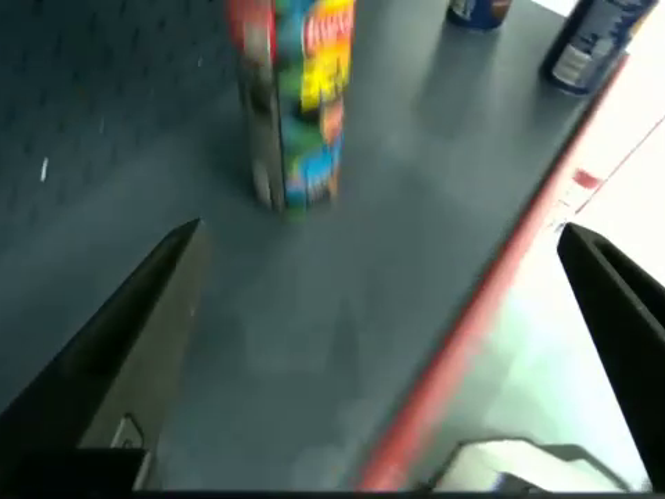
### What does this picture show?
It shows a gripper's view of a dark shelf with a red edge, holding a colourful container and a couple of dark blue cans.

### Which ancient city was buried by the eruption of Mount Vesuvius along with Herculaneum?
Pompeii

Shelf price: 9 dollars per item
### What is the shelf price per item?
The shelf price is 9 dollars per item.

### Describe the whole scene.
A colourful container stands on a dark grey shelf with a red front edge, and two dark blue cans are near the top right. A dark panel with small holes is behind the shelf on the left. Black gripper jaws come in from both sides, and the picture is somewhat blurry.

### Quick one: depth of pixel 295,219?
36.3 centimetres

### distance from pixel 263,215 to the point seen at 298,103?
11.9 centimetres

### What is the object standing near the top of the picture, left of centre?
It is a tall container with a colourful, multicoloured label.

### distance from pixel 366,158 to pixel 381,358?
17.9 centimetres

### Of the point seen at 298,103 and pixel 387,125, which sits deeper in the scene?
Pixel 387,125

